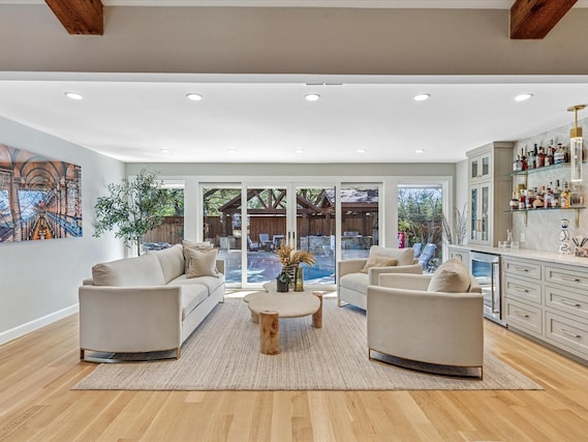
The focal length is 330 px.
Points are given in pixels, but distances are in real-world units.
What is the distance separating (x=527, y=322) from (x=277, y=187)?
4.15 metres

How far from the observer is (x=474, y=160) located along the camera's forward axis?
16.9 ft

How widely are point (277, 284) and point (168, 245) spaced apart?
3000 millimetres

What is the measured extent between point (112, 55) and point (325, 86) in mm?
1494

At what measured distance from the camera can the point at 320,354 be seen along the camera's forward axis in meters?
3.09

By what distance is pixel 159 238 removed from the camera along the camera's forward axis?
6.12m

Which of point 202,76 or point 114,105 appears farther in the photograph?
point 114,105

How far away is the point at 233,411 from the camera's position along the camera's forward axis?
2209 mm

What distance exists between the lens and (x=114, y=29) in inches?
75.2

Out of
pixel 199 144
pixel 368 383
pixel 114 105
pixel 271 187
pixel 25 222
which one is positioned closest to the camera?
pixel 368 383

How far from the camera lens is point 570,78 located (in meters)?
2.04

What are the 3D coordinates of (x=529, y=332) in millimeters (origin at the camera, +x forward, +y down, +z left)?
(3517, 1171, -2470)

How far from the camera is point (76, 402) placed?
2.31 meters

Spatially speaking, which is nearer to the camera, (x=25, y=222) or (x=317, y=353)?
(x=317, y=353)

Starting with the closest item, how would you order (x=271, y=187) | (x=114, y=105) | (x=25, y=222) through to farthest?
(x=114, y=105) < (x=25, y=222) < (x=271, y=187)

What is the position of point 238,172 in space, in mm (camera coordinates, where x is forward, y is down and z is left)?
(6056, -889, 1024)

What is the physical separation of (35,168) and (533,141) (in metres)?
6.11

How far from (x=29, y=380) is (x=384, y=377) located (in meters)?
2.84

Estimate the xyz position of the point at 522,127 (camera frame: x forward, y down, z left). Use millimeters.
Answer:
(3936, -1093, -2680)

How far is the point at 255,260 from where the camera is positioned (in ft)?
20.3

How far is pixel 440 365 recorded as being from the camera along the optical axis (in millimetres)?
2882

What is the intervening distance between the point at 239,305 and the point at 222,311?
1.12 feet

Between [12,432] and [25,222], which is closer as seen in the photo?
[12,432]
